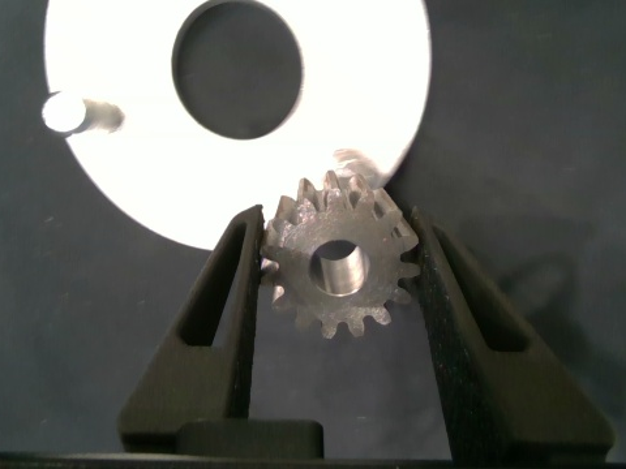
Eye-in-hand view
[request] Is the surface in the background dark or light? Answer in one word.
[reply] Dark
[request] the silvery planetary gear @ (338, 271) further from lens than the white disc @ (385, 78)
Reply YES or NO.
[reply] NO
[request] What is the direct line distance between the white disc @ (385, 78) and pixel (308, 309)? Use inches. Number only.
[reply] 3.7
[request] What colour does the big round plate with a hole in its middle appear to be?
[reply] The big round plate looks white.
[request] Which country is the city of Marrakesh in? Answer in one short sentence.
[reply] Marrakesh is in Morocco.
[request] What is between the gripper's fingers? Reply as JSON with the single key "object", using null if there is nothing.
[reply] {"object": "gear"}
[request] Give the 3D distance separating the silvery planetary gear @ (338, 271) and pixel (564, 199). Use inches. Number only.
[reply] 4.6
